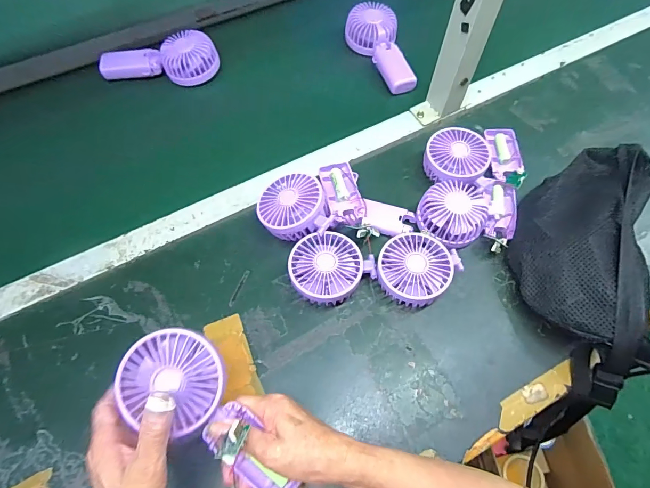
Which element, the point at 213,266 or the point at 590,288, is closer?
the point at 590,288

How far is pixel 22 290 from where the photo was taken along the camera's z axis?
1.573 feet

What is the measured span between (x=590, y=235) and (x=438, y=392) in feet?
0.810

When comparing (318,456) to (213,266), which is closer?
(318,456)

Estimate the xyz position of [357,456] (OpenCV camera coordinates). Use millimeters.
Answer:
(27, 176, 302)

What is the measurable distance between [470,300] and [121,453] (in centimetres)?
39.6

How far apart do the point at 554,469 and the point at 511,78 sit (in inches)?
34.90

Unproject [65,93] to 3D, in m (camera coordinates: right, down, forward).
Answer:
(-0.441, -0.254, 0.680)

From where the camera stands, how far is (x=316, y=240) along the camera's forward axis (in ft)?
1.545

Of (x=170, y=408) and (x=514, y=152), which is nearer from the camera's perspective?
(x=170, y=408)

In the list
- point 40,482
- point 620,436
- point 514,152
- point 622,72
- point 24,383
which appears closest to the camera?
point 40,482

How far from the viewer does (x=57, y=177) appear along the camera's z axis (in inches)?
29.66

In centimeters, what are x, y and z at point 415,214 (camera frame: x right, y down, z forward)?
(12.4, -3.8, 51.6)

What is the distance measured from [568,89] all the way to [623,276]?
40.9 cm

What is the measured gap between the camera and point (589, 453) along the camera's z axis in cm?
76.7

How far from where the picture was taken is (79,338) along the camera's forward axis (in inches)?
17.93

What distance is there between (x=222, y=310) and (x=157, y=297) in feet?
0.277

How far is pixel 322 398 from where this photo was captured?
1.346 ft

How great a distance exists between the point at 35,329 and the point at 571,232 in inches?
25.50

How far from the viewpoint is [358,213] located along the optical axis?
50.1 cm

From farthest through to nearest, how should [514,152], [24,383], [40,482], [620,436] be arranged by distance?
[620,436], [514,152], [24,383], [40,482]

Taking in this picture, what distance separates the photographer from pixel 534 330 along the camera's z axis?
17.63 inches

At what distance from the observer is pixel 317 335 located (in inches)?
17.74
